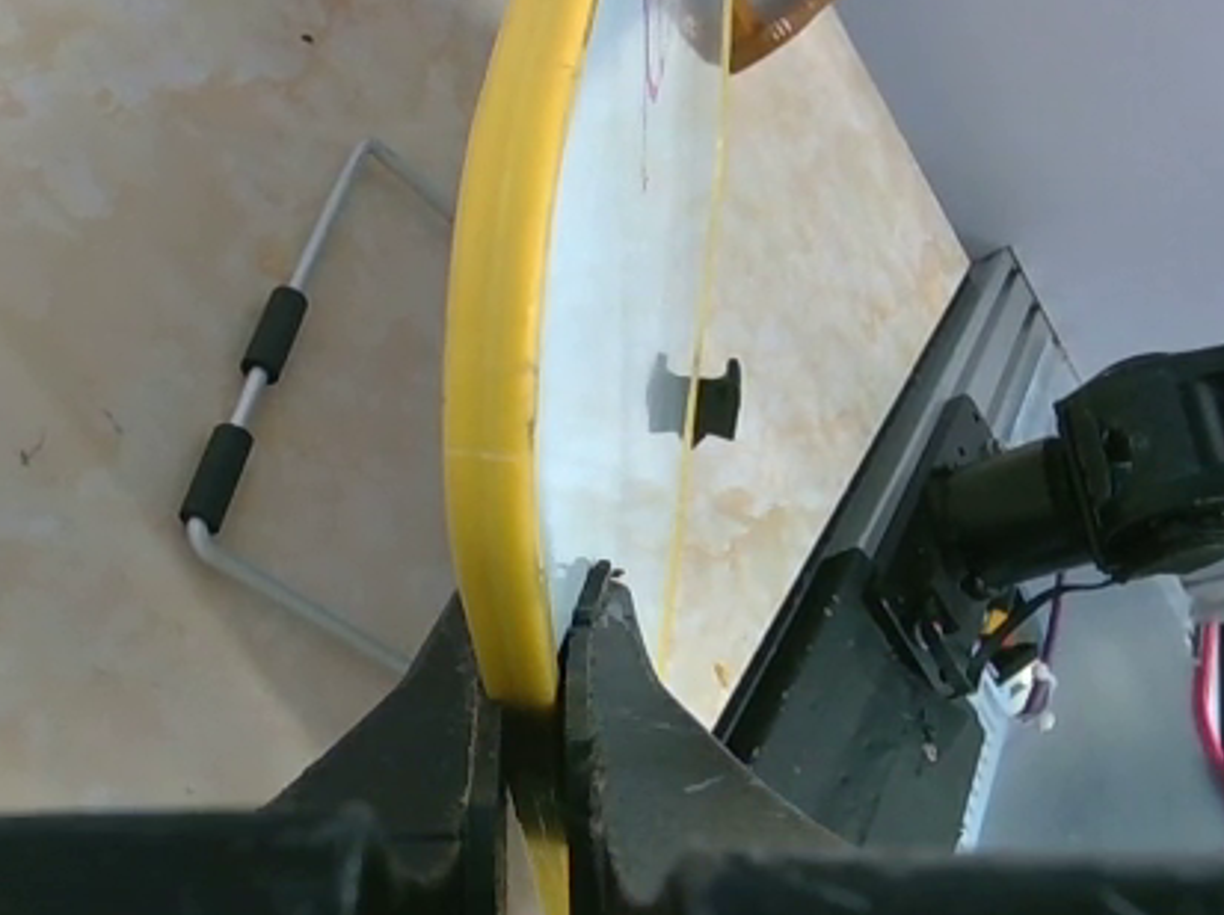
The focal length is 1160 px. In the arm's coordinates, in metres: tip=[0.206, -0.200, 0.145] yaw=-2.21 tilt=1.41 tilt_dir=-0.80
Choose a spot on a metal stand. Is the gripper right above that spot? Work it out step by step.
Metal stand: at (229, 448)
Going straight down, the gripper lands at: (92, 773)
Offset right in the picture ≈ 0.018 m
Offset up in the picture ≈ 0.081 m
Picture right, in the arm's axes = (cos(yaw), sin(yaw)) = (cos(-2.21), sin(-2.21)) = (-0.597, -0.803)
Picture up, in the arm's axes = (-sin(yaw), cos(yaw)) = (0.803, -0.597)
Move = offset right * picture right + offset up * picture up = 0.018 * (-0.597, -0.803) + 0.081 * (0.803, -0.597) = (0.054, -0.063) m
Goal = tip + move = (0.206, -0.200) + (0.054, -0.063) = (0.260, -0.263) m
Length of the move = sqrt(0.054^2 + (-0.063)^2) = 0.083 m
Lined up (within 0.02 m)? 0.083 >= 0.02, so no
